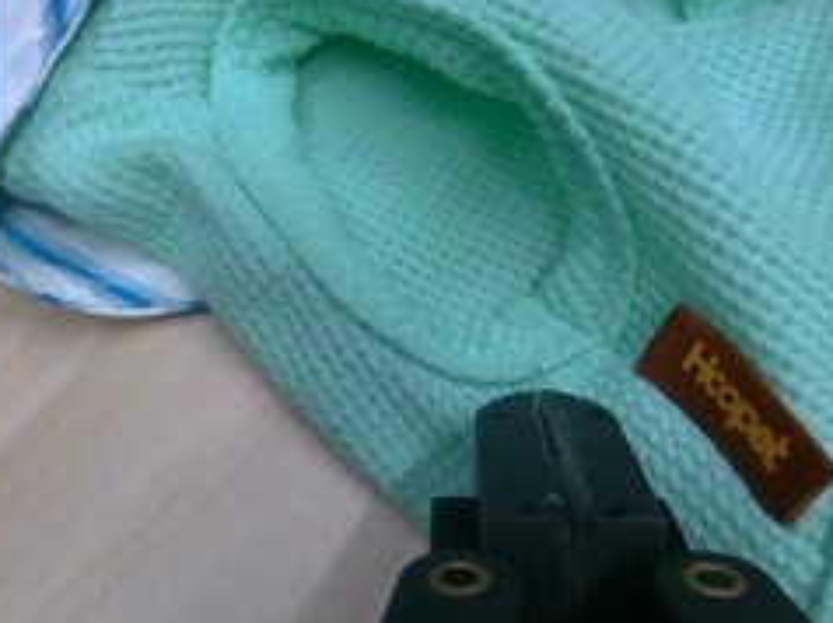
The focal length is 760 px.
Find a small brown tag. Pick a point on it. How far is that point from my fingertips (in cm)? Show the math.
Where the fingertips would meet: pixel (537, 460), depth ≈ 11.4 cm
Small brown tag: pixel (691, 365), depth ≈ 10.3 cm
Ahead = object depth - fingertip depth = 10.3 - 11.4 = -1.1 cm
Right of the fingertips ≈ 2.0 cm
Down from the fingertips ≈ -1.3 cm
Distance = sqrt(ahead^2 + right^2 + down^2) = sqrt((-1.1)^2 + 2.0^2 + (-1.3)^2) = 2.6 cm
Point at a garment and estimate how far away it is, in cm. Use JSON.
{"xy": [442, 176], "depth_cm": 12.0}
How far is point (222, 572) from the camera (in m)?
0.111
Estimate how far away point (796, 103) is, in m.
0.121
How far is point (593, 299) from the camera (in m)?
0.106
